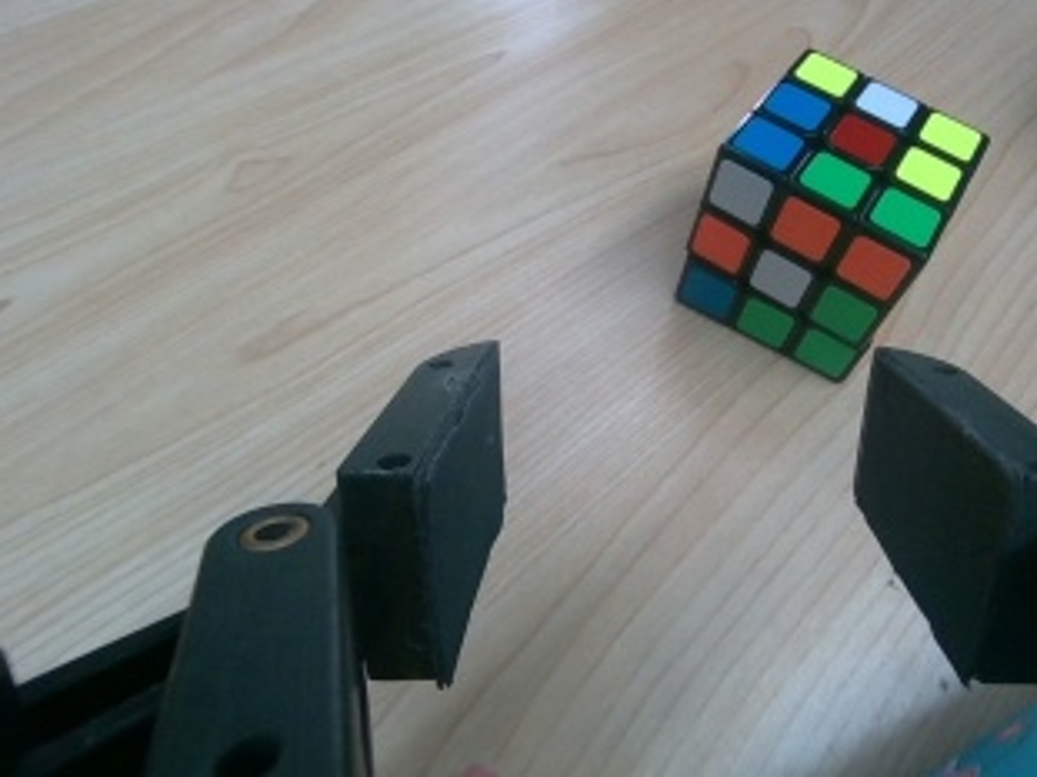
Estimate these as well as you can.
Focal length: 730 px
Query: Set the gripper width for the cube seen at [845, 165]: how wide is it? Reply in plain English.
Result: A grasp on the cube seen at [845, 165] requires a jaw opening of about 2.1 inches.
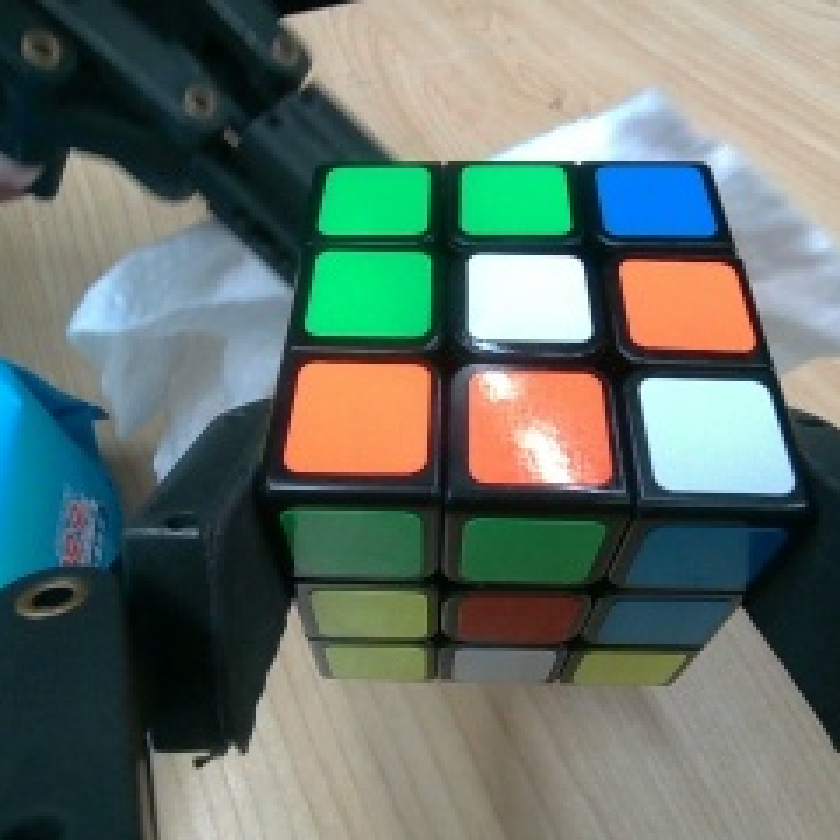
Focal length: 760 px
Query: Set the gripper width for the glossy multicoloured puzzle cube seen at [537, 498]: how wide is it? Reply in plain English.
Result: A grasp on the glossy multicoloured puzzle cube seen at [537, 498] requires a jaw opening of about 1.9 inches.
